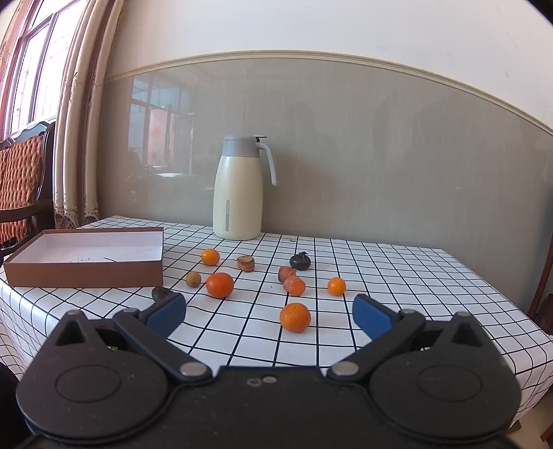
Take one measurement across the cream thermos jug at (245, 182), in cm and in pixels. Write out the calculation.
Real size ≈ 27.4 cm
Edge pixels: (241, 240), (249, 136)
Size in the image = √((249 − 241)² + (240 − 136)²) = 104 px
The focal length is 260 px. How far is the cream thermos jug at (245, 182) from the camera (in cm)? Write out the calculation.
Depth = focal length × real size ÷ size in the image = 260 × 27.4 ÷ 104 = 68.5 cm
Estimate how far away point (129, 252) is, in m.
0.52
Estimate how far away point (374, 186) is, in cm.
72.2
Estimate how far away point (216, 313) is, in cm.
35.0
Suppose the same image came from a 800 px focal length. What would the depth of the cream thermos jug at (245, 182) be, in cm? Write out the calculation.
Depth = focal length × real size ÷ size in the image = 800 × 27.4 ÷ 104 = 210.8 cm
